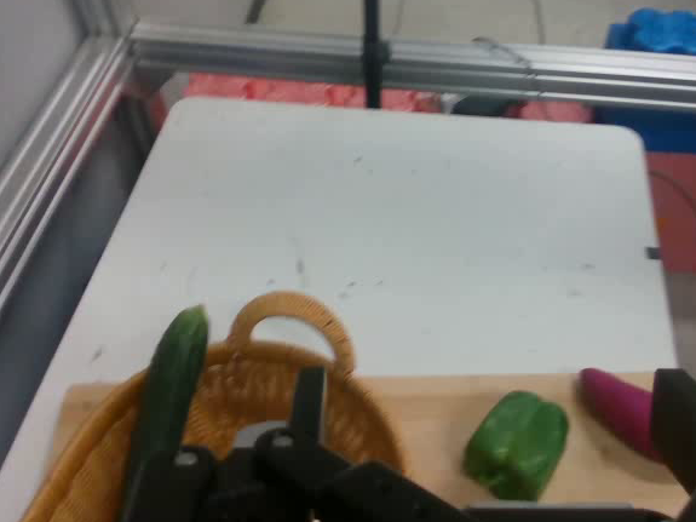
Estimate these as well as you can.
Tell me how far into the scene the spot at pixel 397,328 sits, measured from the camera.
Roughly 70.0 centimeters.
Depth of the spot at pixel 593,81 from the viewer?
Somewhere near 95.2 centimeters.
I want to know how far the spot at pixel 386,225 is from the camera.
78.6 centimeters.
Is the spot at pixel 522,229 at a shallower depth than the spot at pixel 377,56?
Yes
